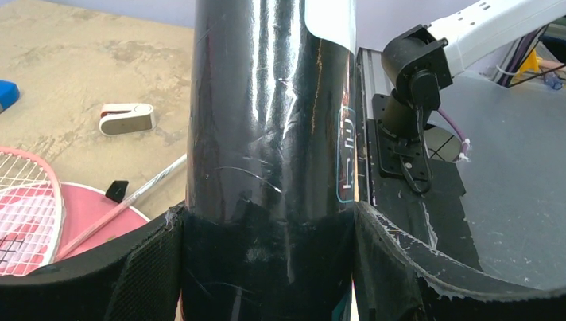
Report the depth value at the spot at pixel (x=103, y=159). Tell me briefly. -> Seen from the camera, the spot at pixel (x=103, y=159) lies at a depth of 40.5 cm.
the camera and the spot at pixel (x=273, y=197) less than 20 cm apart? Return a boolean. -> True
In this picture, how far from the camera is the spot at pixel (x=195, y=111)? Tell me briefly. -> The spot at pixel (x=195, y=111) lies at roughly 11.6 cm from the camera.
